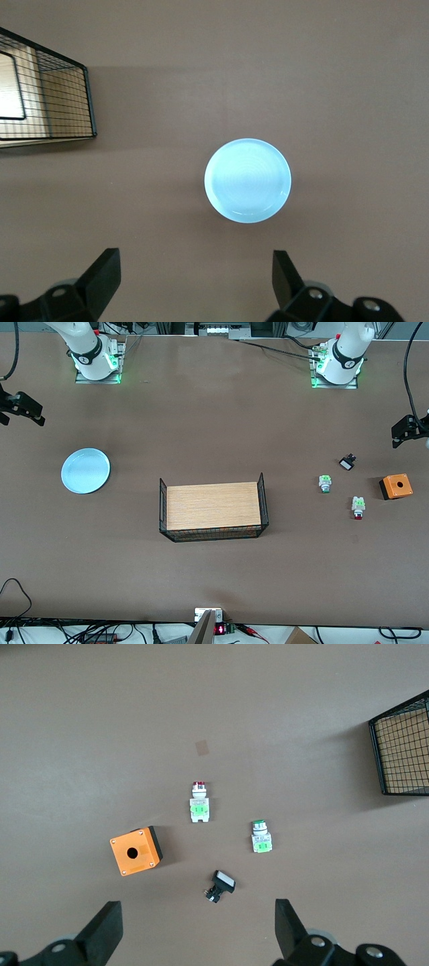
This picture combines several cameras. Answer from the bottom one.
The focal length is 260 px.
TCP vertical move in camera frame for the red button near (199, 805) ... up
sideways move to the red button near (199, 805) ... 2.5 cm left
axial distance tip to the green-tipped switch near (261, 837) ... 35.8 cm
